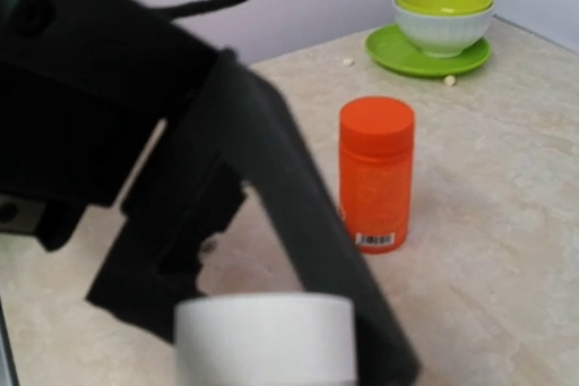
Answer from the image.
**Looking through the camera, which side of the white bottle near 268,377 does the orange bottle near 376,125 sit on, right or left?**
right

**To keep the white bottle near 268,377 from colliding with the orange bottle near 376,125, which sideways direction in the image should it not be moved, right or left?**
right

**Starting at the camera, which would the arm touch after the shorter straight move, the white bottle near 268,377 or the orange bottle near 376,125?**
the white bottle

